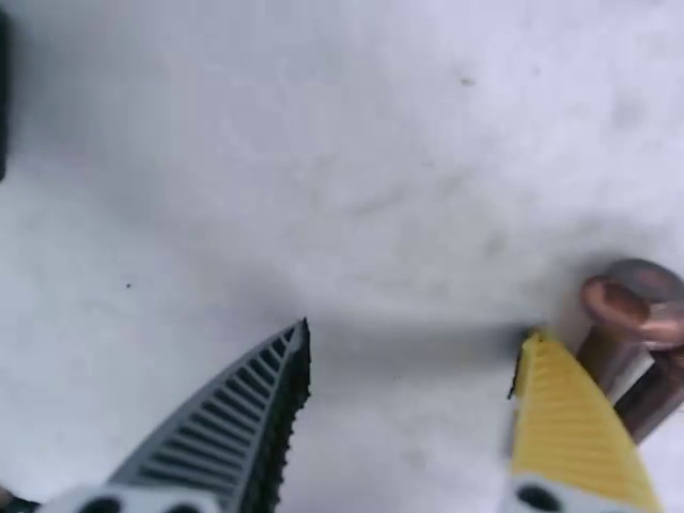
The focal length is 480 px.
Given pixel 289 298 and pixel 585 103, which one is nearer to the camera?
pixel 585 103

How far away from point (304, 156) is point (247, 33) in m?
0.03

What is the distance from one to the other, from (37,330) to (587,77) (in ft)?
0.52

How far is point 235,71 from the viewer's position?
0.336ft

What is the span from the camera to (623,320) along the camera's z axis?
0.10 metres

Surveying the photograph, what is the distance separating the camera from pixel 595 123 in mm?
98

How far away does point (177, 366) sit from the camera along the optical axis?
146 mm

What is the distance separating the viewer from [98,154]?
116mm

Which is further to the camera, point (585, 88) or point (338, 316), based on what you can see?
point (338, 316)

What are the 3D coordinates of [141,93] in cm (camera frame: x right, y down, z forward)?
(-4.5, -3.7, 10.7)

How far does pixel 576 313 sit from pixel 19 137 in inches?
5.59

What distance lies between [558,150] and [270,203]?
65 millimetres

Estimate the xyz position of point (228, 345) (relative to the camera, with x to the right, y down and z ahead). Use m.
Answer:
(-0.033, 0.025, 0.140)

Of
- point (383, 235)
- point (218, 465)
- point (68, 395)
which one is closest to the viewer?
point (218, 465)

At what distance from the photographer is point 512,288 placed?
4.68 inches

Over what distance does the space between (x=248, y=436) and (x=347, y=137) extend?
6.6cm

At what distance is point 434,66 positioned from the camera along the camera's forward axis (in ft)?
0.32

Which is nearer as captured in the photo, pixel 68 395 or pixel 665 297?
pixel 665 297

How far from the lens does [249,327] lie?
5.35 inches

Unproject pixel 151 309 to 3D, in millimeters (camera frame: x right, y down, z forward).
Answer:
(-55, 14, 137)

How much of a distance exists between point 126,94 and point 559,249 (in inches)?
4.11

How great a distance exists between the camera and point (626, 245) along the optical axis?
0.11 meters

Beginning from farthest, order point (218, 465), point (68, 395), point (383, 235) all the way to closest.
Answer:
point (68, 395), point (383, 235), point (218, 465)
